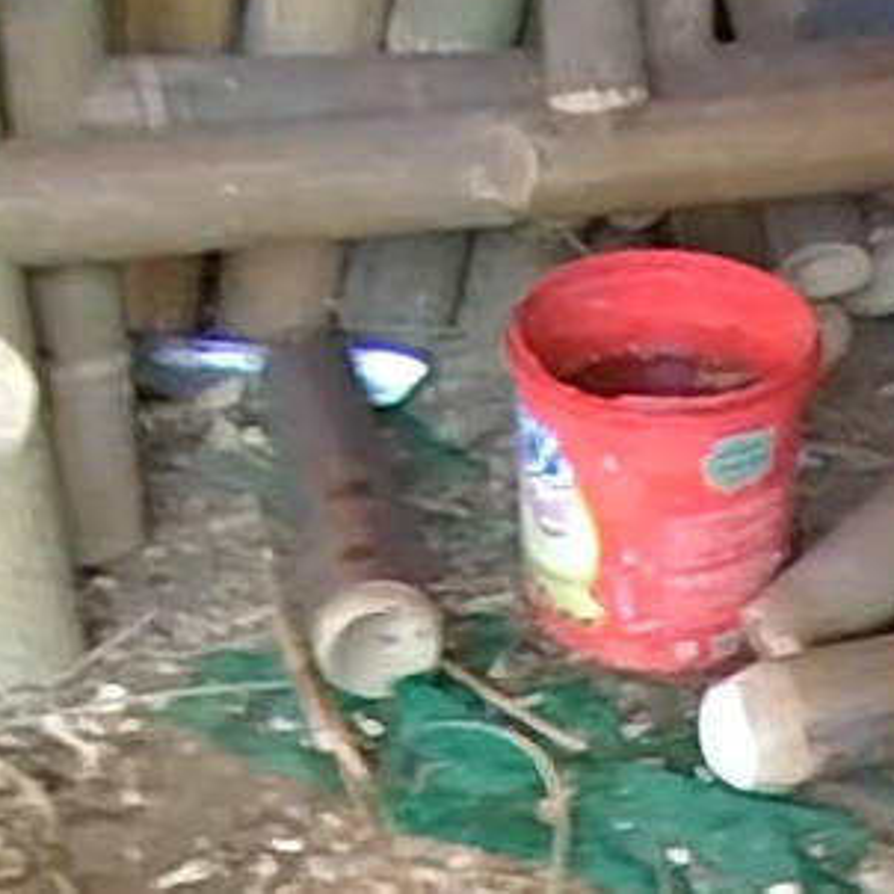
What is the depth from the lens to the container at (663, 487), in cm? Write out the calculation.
Edge pixels: (663, 248), (663, 675)
Actual size parallel to the image plane: about 20.5 cm
Size in pixels = 675 - 248 = 427 px
Focal length: about 1700 px
Distance = focal length * actual size / size in pixels = 1700 * 20.5 / 427 = 81.6 cm
